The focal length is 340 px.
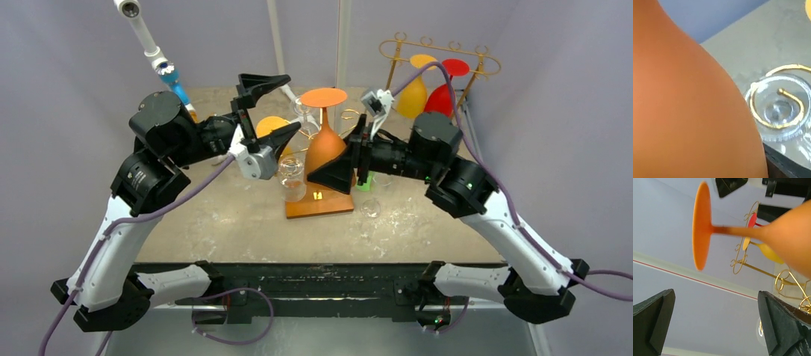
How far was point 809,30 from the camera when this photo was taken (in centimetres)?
73.0

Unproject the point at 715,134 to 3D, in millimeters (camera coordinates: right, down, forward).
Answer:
(-2, 11, 83)

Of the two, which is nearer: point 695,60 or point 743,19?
point 695,60

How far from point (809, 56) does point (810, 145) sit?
1.521 feet

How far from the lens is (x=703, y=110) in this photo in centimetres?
8.2

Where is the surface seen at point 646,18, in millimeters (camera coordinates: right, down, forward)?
(-17, -16, 76)

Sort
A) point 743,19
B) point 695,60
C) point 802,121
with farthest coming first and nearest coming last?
point 743,19
point 802,121
point 695,60

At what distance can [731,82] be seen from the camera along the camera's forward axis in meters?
0.10

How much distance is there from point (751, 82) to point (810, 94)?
1.529 feet

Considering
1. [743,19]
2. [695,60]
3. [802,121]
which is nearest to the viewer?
[695,60]

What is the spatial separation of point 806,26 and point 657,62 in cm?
69.8

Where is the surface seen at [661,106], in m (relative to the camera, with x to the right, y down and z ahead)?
(-0.014, 0.004, 0.077)

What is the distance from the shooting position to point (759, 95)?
266mm

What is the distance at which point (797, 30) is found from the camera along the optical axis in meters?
0.74

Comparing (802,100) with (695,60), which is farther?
(802,100)

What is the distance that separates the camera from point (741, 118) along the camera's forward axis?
0.09 meters

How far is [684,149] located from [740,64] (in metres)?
0.67

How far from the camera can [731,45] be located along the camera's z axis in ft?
2.59

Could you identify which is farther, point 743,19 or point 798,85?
point 743,19

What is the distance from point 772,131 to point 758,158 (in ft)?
0.51

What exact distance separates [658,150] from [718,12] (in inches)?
30.53

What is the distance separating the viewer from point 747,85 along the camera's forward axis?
28.01 inches

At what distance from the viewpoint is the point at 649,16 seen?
77 millimetres
